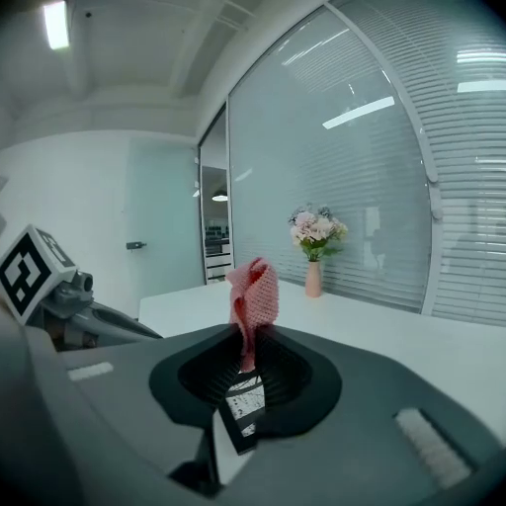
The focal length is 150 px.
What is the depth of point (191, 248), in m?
1.811
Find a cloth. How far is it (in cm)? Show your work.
Position in the image: (255, 292)
Edge pixels: (232, 312), (278, 308)
Span in pixels = √((278 - 232)² + (312 - 308)²) = 46 px
Physical span ≈ 3.4 cm
Distance = focal length · physical span / span in pixels = 150 · 3.4 / 46 = 11.1 cm
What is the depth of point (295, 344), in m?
0.071
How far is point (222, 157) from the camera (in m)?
2.112
